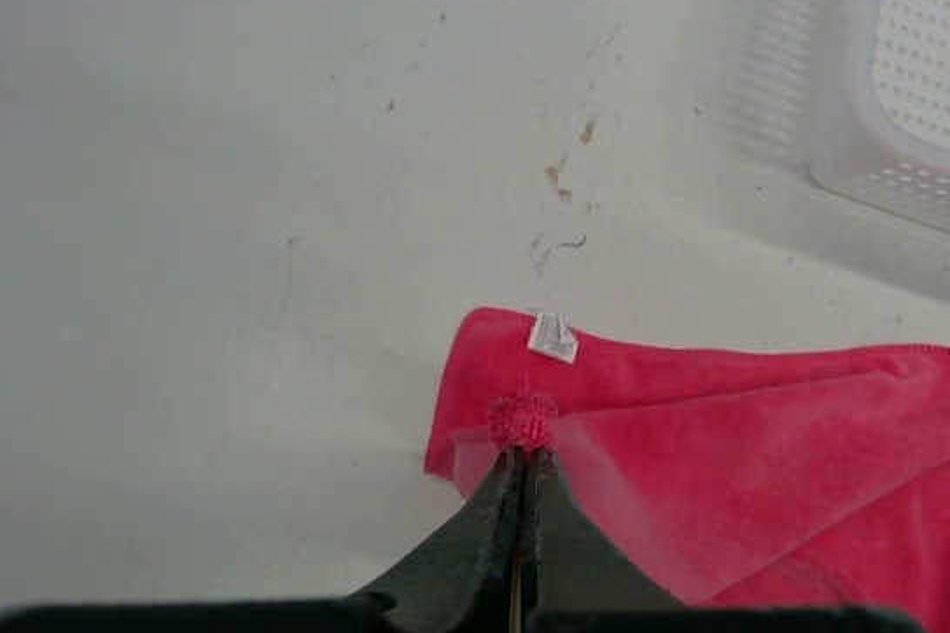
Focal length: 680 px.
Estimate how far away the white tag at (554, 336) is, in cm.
34.7
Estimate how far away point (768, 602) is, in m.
0.340
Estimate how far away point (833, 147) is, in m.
0.354
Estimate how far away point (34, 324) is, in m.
0.304
